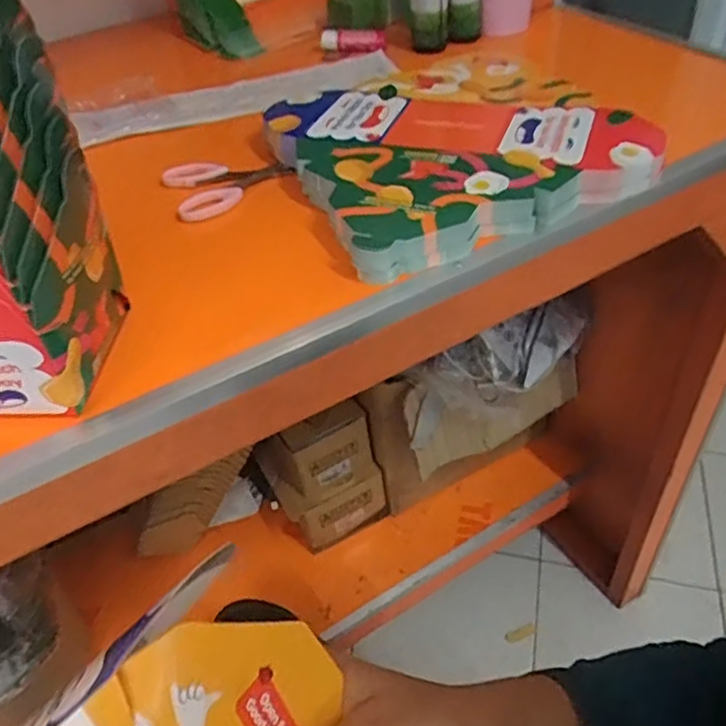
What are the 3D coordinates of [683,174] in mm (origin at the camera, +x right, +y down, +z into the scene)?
(234, -138, 484)

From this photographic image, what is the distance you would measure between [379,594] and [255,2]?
797mm

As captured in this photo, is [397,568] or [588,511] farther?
[588,511]

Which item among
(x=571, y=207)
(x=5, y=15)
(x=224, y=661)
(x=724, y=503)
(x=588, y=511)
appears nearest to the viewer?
(x=224, y=661)

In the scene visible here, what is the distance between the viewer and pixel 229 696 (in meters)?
0.213

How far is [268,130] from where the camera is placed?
0.535 meters

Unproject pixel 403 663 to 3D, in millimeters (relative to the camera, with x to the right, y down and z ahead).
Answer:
(68, 507, 1118)

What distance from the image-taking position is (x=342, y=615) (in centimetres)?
98.2

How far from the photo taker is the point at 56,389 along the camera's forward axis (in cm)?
34.2

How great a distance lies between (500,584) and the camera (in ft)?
3.857

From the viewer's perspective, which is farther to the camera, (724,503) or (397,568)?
(724,503)

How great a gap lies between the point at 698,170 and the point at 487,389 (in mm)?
407

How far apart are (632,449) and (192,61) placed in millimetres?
838

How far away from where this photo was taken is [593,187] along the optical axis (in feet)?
1.480

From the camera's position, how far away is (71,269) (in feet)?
1.040

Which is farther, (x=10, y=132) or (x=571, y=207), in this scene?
(x=571, y=207)

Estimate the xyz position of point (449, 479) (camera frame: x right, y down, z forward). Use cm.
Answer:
(14.4, 19.4, 111.0)

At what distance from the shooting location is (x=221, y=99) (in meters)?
0.641

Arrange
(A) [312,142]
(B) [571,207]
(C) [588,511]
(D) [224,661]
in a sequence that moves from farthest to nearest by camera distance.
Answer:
(C) [588,511] > (A) [312,142] > (B) [571,207] > (D) [224,661]

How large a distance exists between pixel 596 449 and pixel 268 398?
802mm

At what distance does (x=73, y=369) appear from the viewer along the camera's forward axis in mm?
338

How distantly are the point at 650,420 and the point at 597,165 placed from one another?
0.609 m

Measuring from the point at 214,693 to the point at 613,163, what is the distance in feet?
1.321
